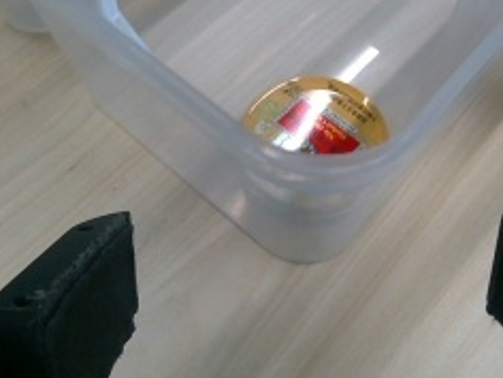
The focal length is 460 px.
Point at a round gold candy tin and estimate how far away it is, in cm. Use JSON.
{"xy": [314, 116], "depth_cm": 21.5}
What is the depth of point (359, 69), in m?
0.261
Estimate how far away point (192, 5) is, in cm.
28.0
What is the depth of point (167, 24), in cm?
27.4
